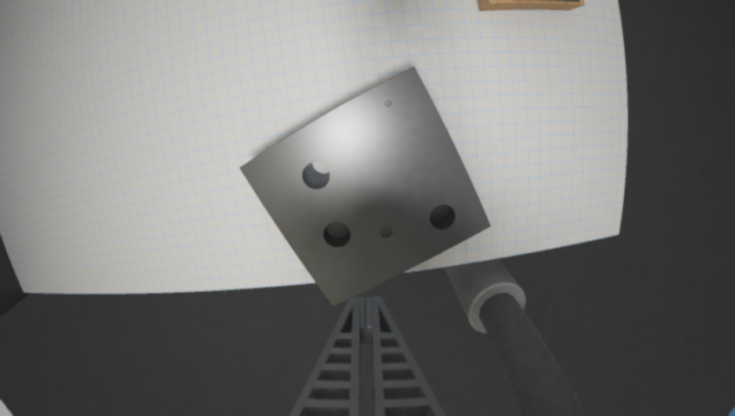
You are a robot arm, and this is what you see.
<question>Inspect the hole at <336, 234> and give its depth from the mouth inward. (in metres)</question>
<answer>0.026 meters</answer>
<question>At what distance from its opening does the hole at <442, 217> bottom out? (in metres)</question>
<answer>0.027 meters</answer>
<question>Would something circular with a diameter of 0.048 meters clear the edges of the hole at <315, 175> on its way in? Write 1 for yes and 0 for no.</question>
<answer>0</answer>
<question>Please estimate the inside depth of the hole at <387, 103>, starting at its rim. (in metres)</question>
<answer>0.008 meters</answer>
